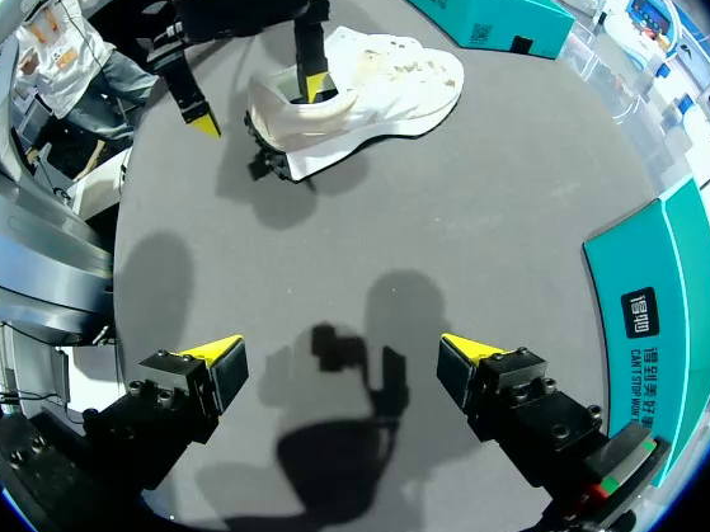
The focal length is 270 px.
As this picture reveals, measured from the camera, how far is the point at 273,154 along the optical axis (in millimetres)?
263

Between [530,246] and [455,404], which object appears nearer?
[455,404]

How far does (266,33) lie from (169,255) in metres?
0.475

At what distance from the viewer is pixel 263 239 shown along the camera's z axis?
26.8 centimetres

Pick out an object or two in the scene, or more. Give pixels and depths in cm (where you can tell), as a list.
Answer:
- teal box [476,3]
- shoe [386,80]: 22.2 cm

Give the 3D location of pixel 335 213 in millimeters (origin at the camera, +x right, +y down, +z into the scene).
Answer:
(-20, -54, 273)

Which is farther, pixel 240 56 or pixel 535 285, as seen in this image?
pixel 240 56

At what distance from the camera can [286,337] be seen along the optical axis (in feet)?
0.803

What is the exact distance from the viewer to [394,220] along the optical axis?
27.0cm

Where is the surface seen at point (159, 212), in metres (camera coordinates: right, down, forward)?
(-0.254, -0.065, 0.279)

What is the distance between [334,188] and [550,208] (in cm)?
27.1

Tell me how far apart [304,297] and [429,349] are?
12.9 centimetres

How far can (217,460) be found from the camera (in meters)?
0.210

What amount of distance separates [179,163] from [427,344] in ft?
1.253

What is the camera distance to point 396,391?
0.757 ft

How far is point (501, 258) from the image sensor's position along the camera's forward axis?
258mm

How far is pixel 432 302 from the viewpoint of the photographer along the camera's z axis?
0.250m
